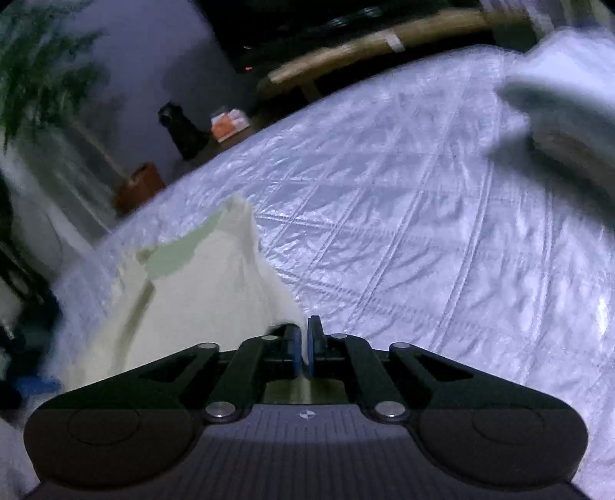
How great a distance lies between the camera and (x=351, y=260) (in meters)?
0.197

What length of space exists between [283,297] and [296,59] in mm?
985

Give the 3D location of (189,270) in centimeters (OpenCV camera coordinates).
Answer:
(-11.6, 1.3, 26.8)

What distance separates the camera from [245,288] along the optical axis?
0.206 metres

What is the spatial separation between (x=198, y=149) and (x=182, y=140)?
0.079 metres

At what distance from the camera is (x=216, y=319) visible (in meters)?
0.196

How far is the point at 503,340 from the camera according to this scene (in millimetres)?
117

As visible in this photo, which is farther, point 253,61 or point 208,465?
point 253,61

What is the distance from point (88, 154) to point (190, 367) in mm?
1539

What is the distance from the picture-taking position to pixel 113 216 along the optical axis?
3.546 ft

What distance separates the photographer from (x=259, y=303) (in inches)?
7.45

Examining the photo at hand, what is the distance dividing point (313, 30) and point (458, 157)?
2.993ft

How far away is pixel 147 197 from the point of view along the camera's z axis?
95.9cm

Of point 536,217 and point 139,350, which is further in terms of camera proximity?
point 139,350

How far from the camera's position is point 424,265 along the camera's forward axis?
6.62 inches

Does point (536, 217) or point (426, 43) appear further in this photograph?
point (426, 43)

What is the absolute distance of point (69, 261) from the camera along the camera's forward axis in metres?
1.020

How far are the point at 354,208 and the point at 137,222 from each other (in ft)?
1.443

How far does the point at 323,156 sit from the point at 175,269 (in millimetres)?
204

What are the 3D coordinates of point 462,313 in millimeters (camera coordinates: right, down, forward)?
(85, 30, 138)

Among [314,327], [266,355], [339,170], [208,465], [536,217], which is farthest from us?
[339,170]

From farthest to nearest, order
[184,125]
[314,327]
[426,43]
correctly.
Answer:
1. [184,125]
2. [426,43]
3. [314,327]

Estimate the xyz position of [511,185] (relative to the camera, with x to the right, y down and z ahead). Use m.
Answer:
(0.154, -0.054, 0.170)
